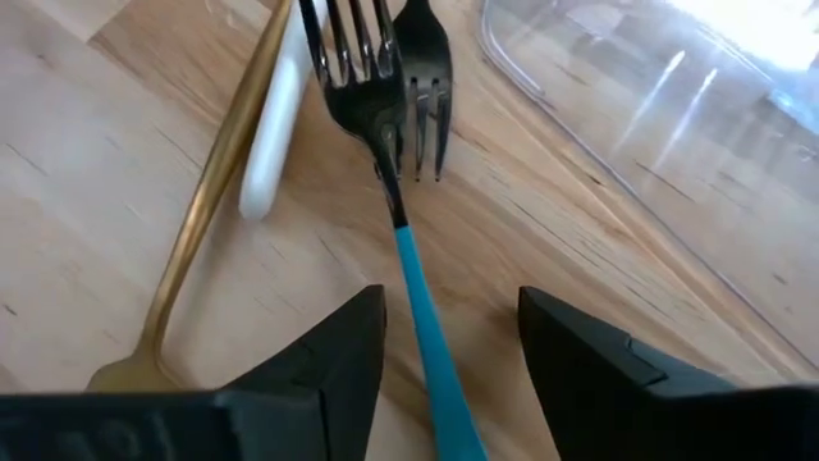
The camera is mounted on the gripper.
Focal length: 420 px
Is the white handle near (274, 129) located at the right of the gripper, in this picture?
Nope.
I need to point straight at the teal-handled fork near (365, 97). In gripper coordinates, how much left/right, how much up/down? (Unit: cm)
Shift 2.3 centimetres left and 5.0 centimetres up.
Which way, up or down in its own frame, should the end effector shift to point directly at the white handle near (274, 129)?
Move up.
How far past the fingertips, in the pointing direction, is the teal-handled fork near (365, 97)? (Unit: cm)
0.8 centimetres from the fingertips.
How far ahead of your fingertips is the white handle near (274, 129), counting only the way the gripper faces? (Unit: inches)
About 0.6 inches along the axis.
